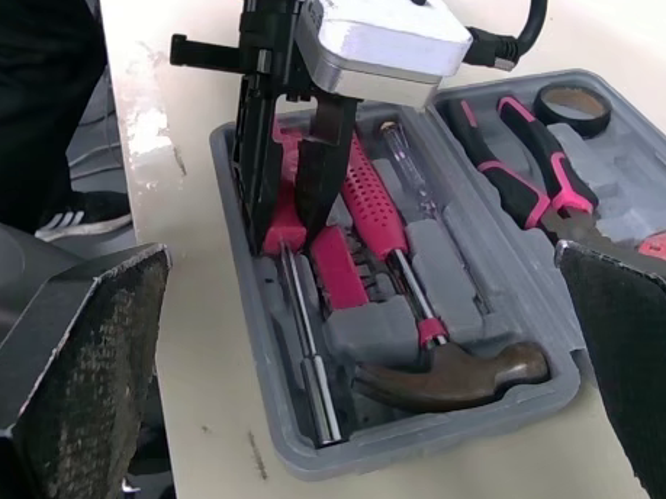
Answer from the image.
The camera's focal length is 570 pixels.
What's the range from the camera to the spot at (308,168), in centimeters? Approximately 24.6 centimeters.
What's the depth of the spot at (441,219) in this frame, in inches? Approximately 11.0 inches.
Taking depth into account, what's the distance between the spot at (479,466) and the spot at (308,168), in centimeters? Approximately 13.7 centimeters.
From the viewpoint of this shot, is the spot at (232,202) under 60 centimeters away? Yep.
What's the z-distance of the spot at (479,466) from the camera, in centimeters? Approximately 22.0 centimeters.
